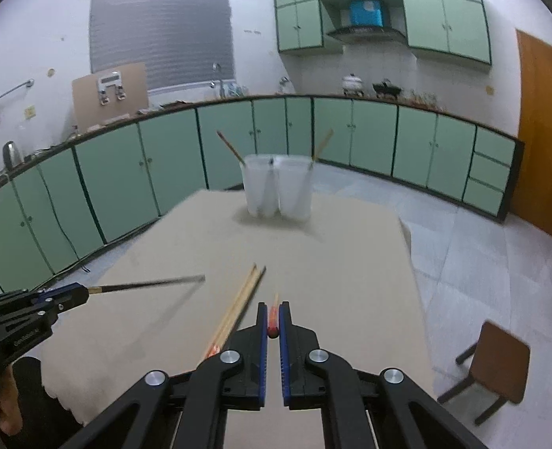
Prompt: How much greater is the camera distance to pixel x=399, y=97 than to pixel x=153, y=134, in feet?
Response: 2.0 ft.

Prompt: How much greater is the camera distance to pixel x=202, y=44 than to pixel x=189, y=352, in feet?
Response: 4.9 ft.

Prompt: How much greater is the camera distance to pixel x=423, y=164 than to pixel x=279, y=448, in feet?
Response: 5.5 ft.

Prompt: Can you tell if pixel x=208, y=251 is more than 0.6 ft away from the camera? Answer yes or no.
Response: Yes.

Prompt: Next, the distance between pixel x=423, y=164 and pixel x=279, y=448. Report lengths in feet.
Response: 7.4 ft.

